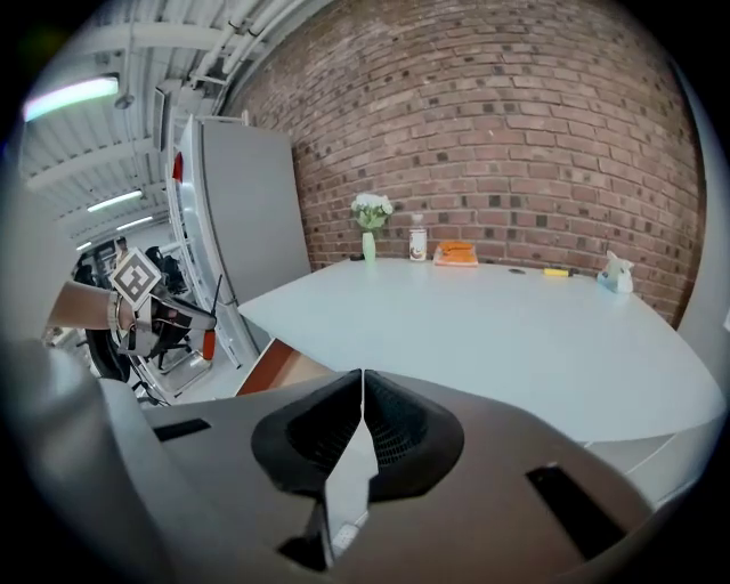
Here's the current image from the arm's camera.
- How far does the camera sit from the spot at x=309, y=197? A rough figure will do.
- It's 37 in away.
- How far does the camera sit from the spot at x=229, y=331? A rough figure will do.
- It's 32 in away.
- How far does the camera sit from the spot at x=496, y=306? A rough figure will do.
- It's 12 in away.
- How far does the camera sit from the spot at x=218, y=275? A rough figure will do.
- It's 23 in away.
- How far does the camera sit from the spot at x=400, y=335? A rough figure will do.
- It's 11 in away.
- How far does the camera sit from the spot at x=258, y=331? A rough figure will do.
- It's 31 in away.
